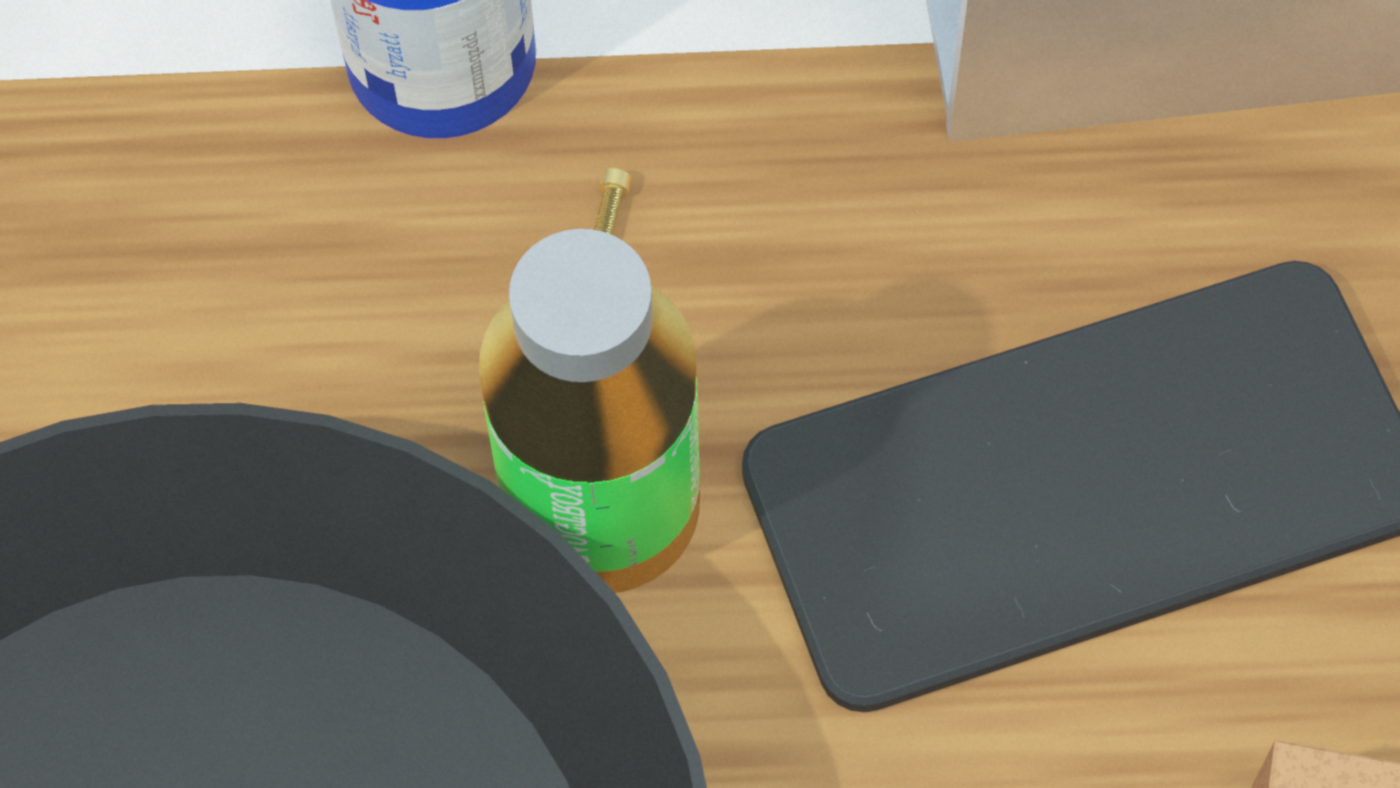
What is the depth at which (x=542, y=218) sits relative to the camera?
2.549 feet

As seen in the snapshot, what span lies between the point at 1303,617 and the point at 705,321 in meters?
0.165

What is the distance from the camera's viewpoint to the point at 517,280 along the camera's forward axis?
0.641 m

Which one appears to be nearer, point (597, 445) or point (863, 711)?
point (597, 445)

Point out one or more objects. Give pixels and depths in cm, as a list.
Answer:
- bottle (596, 405): 65.2 cm

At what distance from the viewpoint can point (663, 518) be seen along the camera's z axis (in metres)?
0.705

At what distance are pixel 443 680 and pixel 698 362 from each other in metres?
0.105

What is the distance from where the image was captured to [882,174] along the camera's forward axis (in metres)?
0.781

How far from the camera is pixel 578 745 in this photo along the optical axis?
2.305 feet

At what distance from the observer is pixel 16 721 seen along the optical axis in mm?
716

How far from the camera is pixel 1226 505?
0.732m

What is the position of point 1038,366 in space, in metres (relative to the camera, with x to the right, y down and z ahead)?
(0.084, -0.007, 0.748)

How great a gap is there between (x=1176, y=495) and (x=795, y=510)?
9.2cm

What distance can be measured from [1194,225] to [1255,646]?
0.376ft

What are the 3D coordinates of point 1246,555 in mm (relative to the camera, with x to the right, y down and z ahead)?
(131, 39, 726)

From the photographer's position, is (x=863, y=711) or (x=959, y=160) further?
(x=959, y=160)

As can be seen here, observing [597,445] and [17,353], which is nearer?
[597,445]

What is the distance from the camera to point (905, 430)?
74.1cm
